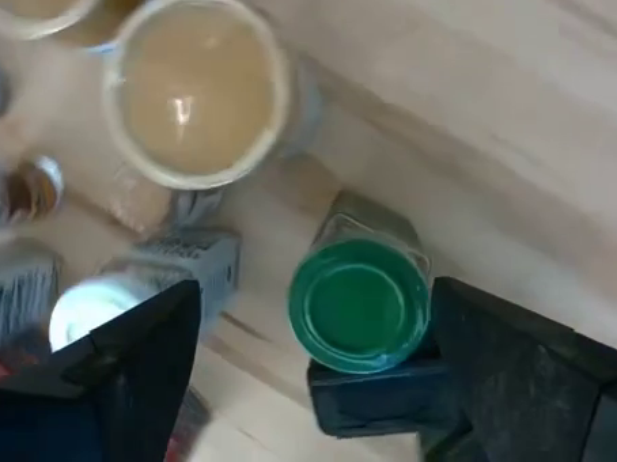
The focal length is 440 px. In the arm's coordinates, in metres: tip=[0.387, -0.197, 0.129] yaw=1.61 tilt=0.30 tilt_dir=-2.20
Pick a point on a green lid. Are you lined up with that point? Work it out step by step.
Green lid: at (359, 296)
Going straight down, the gripper lands at: (334, 268)
Error right in the image ≈ 0.008 m
Error up in the image ≈ -0.008 m
Image right, in the arm's axes = (cos(yaw), sin(yaw)) = (cos(1.61), sin(1.61)) = (-0.039, 0.999)
Image up, in the arm's axes = (-sin(yaw), cos(yaw)) = (-0.999, -0.039)
Move = error right × image right + error up × image up = 0.008 × (-0.039, 0.999) + (-0.008) × (-0.999, -0.039) = (0.008, 0.008) m
Goal = tip + move = (0.387, -0.197) + (0.008, 0.008) = (0.395, -0.189) m
Distance to move = √(0.008² + 0.008²) = 0.011 m
Lined up (within 0.02 m)? 0.011 < 0.02, so yes
